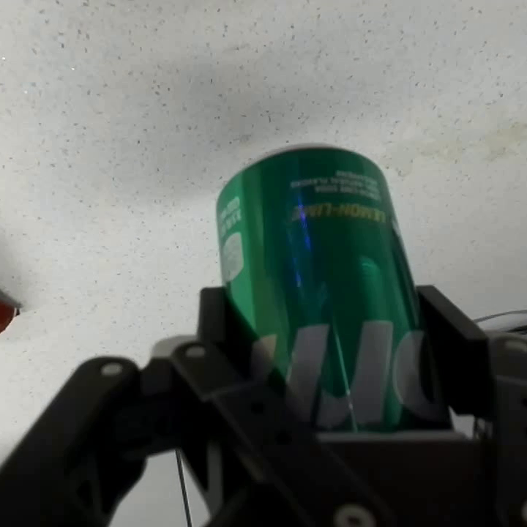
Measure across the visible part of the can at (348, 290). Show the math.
Actual size ≈ 4.8 cm
Endpoints: (241, 320), (411, 273)
Apparent size = √((411 - 241)² + (320 - 273)²) = 176 px
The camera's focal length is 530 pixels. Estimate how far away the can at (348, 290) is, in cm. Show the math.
Distance = focal length · actual size / apparent size = 530 · 4.8 / 176 = 14.5 cm
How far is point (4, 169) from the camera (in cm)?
38.3
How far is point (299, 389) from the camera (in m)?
0.124
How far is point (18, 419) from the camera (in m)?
0.600
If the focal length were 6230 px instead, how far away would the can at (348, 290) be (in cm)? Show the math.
Distance = focal length · actual size / apparent size = 6230 · 4.8 / 176 = 169.9 cm
